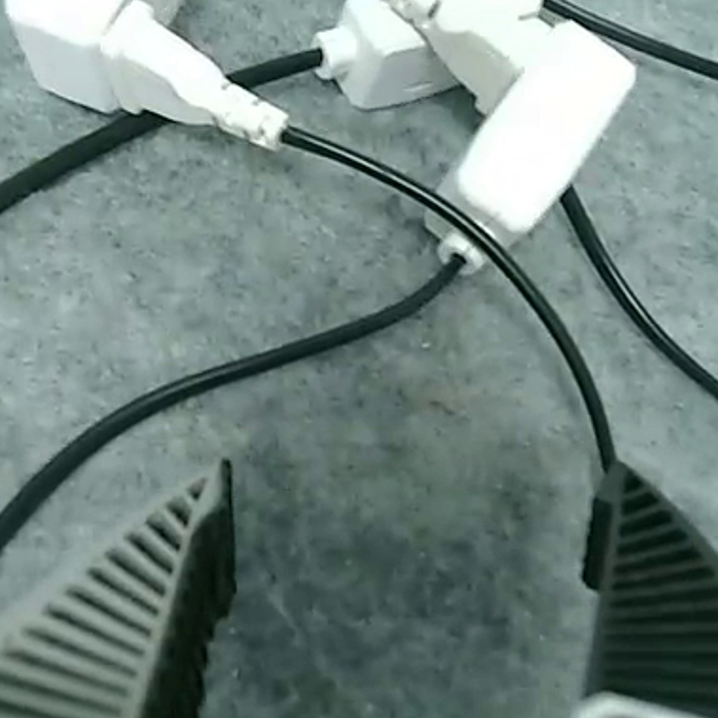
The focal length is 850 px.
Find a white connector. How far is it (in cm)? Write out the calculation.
Pixel: (161, 74)
Edges: (108, 35), (236, 136)
Span in pixels = √((236 - 108)² + (136 - 35)²) = 163 px
True span ≈ 3.2 cm
Distance = focal length · true span / span in pixels = 850 · 3.2 / 163 = 16.7 cm
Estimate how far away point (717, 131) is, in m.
0.257
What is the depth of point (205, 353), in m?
0.177
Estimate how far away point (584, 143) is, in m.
0.177
